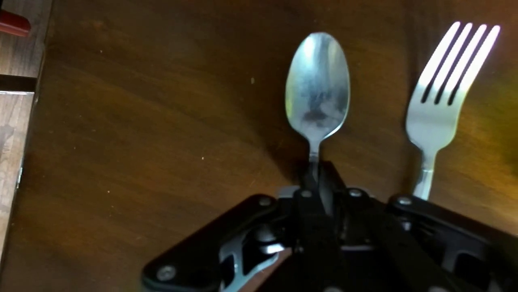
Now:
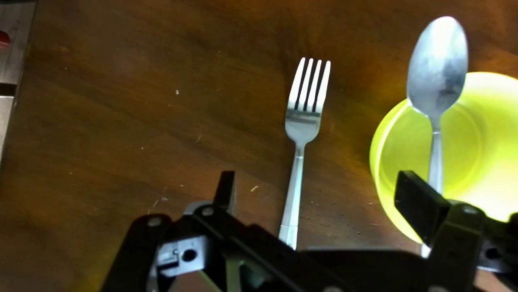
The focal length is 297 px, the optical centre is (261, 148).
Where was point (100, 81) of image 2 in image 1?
[148, 67]
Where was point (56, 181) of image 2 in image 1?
[89, 201]
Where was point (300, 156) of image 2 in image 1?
[429, 169]
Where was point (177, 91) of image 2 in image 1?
[253, 80]
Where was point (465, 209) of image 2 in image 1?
on the gripper
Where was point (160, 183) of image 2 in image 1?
[226, 205]
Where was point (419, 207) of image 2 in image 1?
on the gripper
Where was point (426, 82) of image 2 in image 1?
out of view
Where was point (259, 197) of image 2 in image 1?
hidden
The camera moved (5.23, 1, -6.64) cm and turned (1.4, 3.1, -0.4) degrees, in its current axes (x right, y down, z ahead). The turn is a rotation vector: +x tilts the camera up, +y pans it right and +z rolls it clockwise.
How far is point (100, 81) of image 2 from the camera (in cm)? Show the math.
Same point in image 1: (148, 67)
Lens distortion: small
With the camera's turn undone = (148, 67) rotated by (-1.4, -3.1, 0.4) degrees = (131, 72)
Parallax in x = 131 - 100 = 31 px
Pixels from centre = 131 - 261 = -130 px
Depth = (focal length * move right - pixels from centre * move ahead) / parallax = (297 * 5.23 - (-130) * (-6.64)) / 31 = (1553.31 - 863.2) / 31 = 690.11 / 31 = 22.3 cm
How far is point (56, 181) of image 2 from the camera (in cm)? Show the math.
Same point in image 1: (89, 201)
Lens distortion: small
With the camera's turn undone = (89, 201) rotated by (-1.4, -3.1, 0.4) degrees = (66, 209)
Parallax in y = 209 - 181 = 28 px
Pixels from centre = 209 - 148 = 61 px
Depth = (focal length * move down - pixels from centre * move ahead) / parallax = (297 * 1 - 61 * (-6.64)) / 28 = (297 - (-405.04)) / 28 = 702.04 / 28 = 25.1 cm
